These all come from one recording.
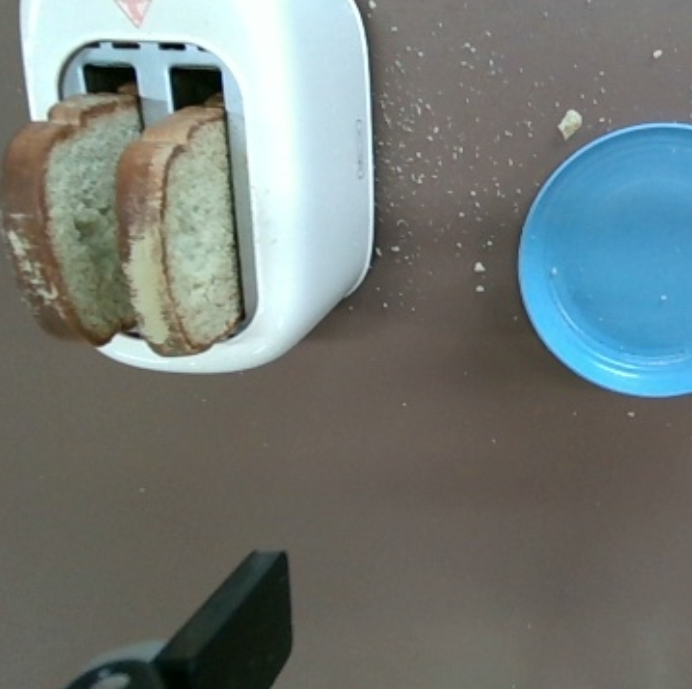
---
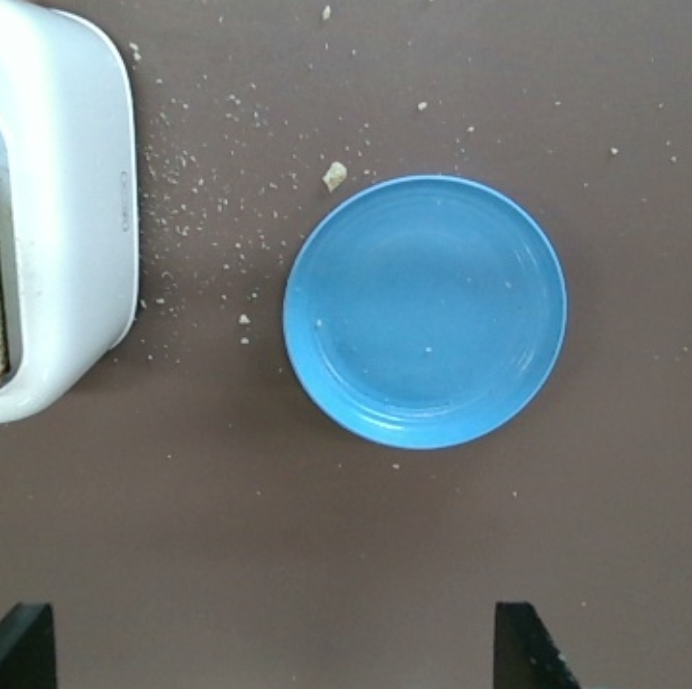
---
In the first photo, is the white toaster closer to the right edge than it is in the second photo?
yes
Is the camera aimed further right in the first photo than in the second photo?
no
